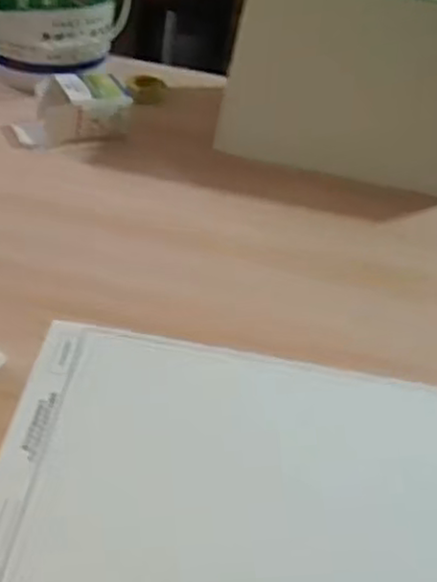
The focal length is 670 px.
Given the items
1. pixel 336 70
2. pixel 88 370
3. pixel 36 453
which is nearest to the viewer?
pixel 36 453

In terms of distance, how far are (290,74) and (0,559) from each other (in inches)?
30.87

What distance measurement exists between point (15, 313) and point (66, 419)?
0.34 metres

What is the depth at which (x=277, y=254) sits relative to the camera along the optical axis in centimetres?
78.1

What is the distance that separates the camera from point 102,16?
112.8 centimetres

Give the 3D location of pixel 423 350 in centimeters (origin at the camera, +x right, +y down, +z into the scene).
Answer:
(21.4, 6.7, 74.8)

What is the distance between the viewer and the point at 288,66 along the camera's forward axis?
0.96m

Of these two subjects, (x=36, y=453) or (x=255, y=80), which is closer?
(x=36, y=453)

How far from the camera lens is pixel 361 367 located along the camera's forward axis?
29.97 inches

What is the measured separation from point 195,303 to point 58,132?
0.38 m

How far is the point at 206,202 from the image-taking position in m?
0.77

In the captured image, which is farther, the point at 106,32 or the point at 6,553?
the point at 106,32

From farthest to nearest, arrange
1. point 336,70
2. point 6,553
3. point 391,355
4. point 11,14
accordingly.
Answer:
point 11,14
point 336,70
point 391,355
point 6,553

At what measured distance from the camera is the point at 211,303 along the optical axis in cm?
77.6

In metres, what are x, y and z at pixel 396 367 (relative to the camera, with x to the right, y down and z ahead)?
(0.188, 0.085, 0.750)

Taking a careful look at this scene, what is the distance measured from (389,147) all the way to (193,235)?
0.34 m

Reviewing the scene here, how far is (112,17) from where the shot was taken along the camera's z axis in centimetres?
116.0

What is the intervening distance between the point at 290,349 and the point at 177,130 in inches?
17.80

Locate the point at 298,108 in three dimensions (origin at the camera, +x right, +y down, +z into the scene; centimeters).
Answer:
(10.5, -24.6, 97.7)

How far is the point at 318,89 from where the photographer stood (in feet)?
3.18

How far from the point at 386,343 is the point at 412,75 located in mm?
378

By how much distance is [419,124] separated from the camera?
948mm
